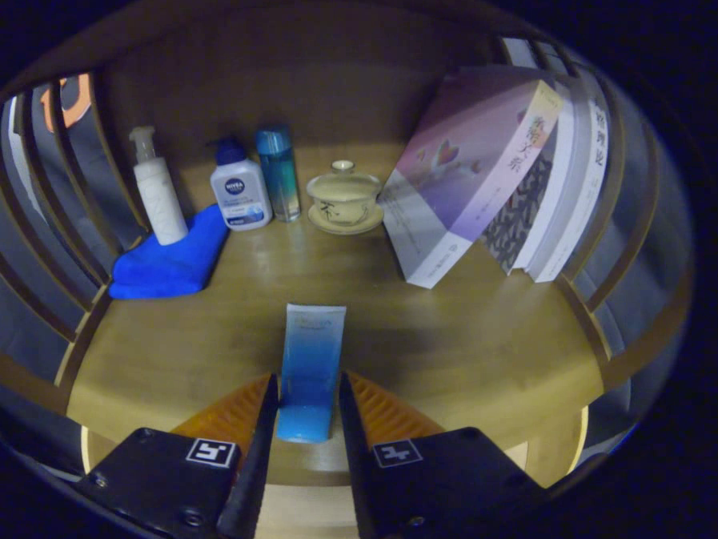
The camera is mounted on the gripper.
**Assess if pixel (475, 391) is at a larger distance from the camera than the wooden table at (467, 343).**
Nope

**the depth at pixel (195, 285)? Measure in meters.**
Somewhere near 0.213 m.

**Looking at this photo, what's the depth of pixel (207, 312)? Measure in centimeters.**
That's 19.8 cm.

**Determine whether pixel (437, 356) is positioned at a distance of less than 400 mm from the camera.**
Yep

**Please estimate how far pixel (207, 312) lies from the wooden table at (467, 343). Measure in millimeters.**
About 221 mm, straight-line.

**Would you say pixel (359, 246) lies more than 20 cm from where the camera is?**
Yep

